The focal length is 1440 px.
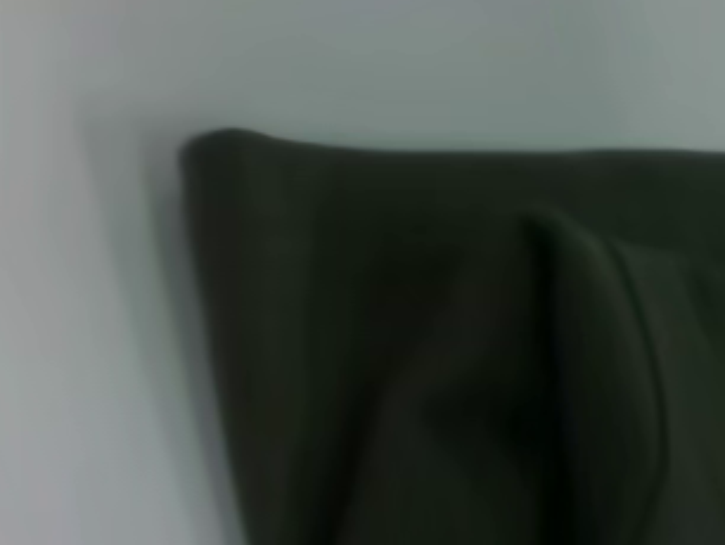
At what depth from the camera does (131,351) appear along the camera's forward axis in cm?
19.8

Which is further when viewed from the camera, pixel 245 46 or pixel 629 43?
pixel 629 43

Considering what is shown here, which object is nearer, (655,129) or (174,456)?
(174,456)

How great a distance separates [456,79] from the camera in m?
0.25

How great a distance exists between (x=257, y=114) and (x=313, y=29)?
21 mm

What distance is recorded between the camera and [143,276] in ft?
0.67

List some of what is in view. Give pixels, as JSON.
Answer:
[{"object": "shirt", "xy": [683, 539]}]

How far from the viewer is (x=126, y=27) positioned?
21.7cm

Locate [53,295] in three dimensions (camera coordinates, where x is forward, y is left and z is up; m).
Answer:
(0.195, 0.042, -0.003)

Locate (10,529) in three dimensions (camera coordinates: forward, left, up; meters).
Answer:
(0.180, 0.044, -0.032)

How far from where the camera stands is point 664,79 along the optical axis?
0.28 meters

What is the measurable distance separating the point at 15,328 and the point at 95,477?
2.2 cm

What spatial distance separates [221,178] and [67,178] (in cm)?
2.3

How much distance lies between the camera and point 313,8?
239 millimetres

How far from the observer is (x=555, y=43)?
268mm

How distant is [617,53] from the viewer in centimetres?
27.6

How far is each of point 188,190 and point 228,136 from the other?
0.01m
